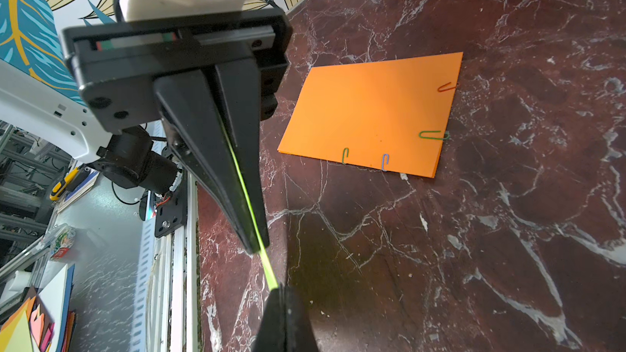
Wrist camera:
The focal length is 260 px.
What length does the orange sheet located at [366, 106] have? In centimetres, please.
about 20.8cm
